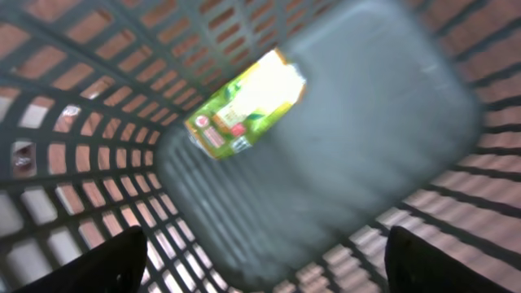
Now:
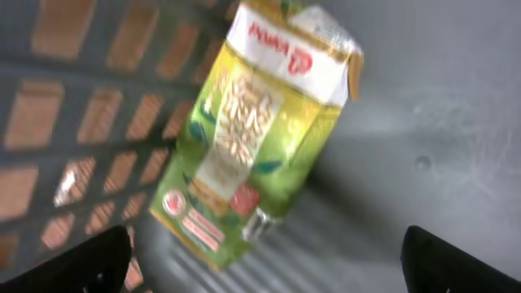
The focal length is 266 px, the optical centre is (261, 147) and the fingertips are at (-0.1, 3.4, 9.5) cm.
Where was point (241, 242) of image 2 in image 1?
[230, 148]
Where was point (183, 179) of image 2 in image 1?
[210, 112]
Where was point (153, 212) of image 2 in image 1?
[186, 123]
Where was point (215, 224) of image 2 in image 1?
[221, 136]
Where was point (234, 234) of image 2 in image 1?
[229, 143]
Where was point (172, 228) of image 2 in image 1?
[196, 132]
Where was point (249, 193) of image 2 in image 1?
[242, 127]
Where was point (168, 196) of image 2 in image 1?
[200, 117]
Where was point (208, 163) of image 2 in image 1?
[226, 109]
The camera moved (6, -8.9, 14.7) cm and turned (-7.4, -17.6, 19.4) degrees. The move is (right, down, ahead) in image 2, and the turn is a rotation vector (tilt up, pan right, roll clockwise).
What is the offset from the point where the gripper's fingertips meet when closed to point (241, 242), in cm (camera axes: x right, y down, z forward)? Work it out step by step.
Match in image 1: (230, 148)
Lens distortion: small
With the camera's turn undone = (230, 148) rotated by (7.4, 17.6, -19.4) degrees = (307, 110)
Disparity in y = 110 - 242 = -132 px
Pixels from centre = 110 - 147 = -37 px
Depth = (focal length * move down - pixels from centre * move ahead) / disparity = (266 * (-8.9) - (-37) * 14.7) / (-132) = (-2367.4 - (-543.9)) / (-132) = -1823.5 / (-132) = 13.8 cm
Right of the camera = (x - centre x) * depth / focal length = (241 - 261) * 13.8 / 266 = -1.0 cm
Down from the camera = (y - centre y) * depth / focal length = (242 - 147) * 13.8 / 266 = 4.9 cm
From the fingertips = (right, down, depth) - fingertips = (-1.0, 4.9, 13.8) - (-0.1, 3.4, 9.5) = (-0.9, 1.5, 4.3) cm
If I closed now, would that point be between the fingertips? no
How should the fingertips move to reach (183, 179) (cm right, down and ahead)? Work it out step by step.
Match in image 1: (210, 112)
Lens distortion: small
With the camera's turn undone = (210, 112) rotated by (7.4, 17.6, -19.4) degrees = (276, 83)
Disparity in y = 83 - 179 = -96 px
Pixels from centre = 83 - 147 = -64 px
Depth = (focal length * move down - pixels from centre * move ahead) / disparity = (266 * (-8.9) - (-64) * 14.7) / (-96) = (-2367.4 - (-940.8)) / (-96) = -1426.6 / (-96) = 14.9 cm
Right of the camera = (x - centre x) * depth / focal length = (183 - 261) * 14.9 / 266 = -4.4 cm
Down from the camera = (y - centre y) * depth / focal length = (179 - 147) * 14.9 / 266 = 1.8 cm
From the fingertips = (right, down, depth) - fingertips = (-4.4, 1.8, 14.9) - (-0.1, 3.4, 9.5) = (-4.3, -1.6, 5.4) cm
If I closed now, would that point be between the fingertips? no
